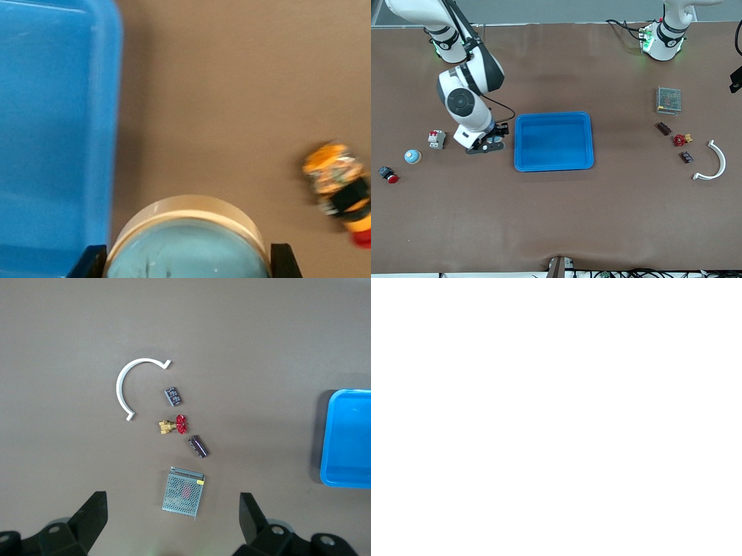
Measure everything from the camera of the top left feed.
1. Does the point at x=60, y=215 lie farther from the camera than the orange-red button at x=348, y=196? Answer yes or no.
Yes
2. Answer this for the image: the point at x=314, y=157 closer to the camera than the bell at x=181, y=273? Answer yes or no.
No
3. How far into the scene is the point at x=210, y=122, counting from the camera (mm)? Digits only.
299
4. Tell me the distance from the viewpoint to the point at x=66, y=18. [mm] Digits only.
279
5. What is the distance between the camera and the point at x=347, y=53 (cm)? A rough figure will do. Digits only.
28
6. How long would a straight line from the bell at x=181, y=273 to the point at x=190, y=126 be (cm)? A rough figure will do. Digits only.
19
